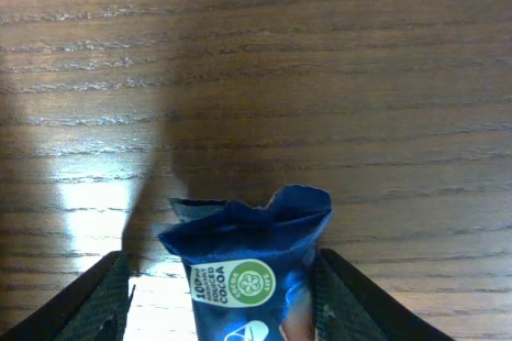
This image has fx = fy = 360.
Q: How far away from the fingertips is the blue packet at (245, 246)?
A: 24 mm from the fingertips.
